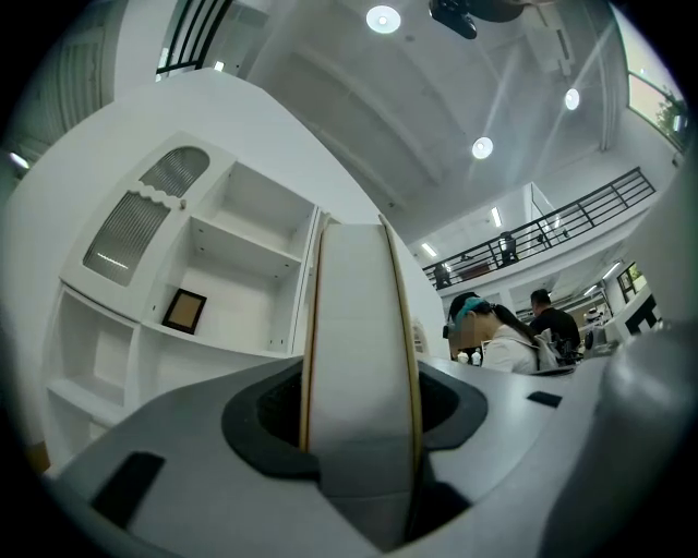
i need the depth for the spot at <466, 167>
Report lengths in centimeters. No need to be exact. -> approx. 378 cm
Please estimate how far the spot at <390, 346> lies from the spot at <247, 166>. Report lengths in centimeters. No need to be exact. -> approx. 78 cm
How far does the spot at <247, 166> lie from the point of view of this shot, in centimeters? No need to be exact. -> approx. 52 cm
The spot at <436, 275> closer than 800 cm to the lens? -> yes
In this image, is the spot at <277, 145> over 50 cm away from the camera? -> yes
Give the 3D distance separating the spot at <443, 208> and the spot at <277, 145>. Report lengths in centimeters. No need to be exact. -> approx. 549 cm
I need to know which is nearer the camera, the spot at <390, 346> or the spot at <443, 208>. -> the spot at <390, 346>
depth of the spot at <292, 298>
Report lengths in centimeters. No need to be exact. -> approx. 53 cm
